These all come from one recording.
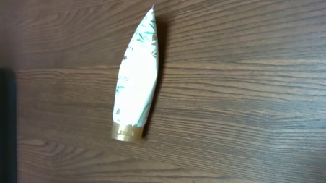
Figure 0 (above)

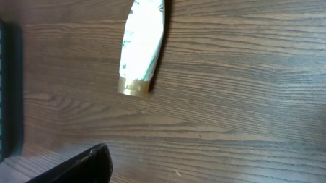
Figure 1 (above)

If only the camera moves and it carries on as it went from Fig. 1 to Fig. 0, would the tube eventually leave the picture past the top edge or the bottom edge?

the bottom edge

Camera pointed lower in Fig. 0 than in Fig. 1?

no

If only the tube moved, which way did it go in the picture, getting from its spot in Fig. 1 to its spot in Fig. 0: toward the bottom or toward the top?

toward the bottom

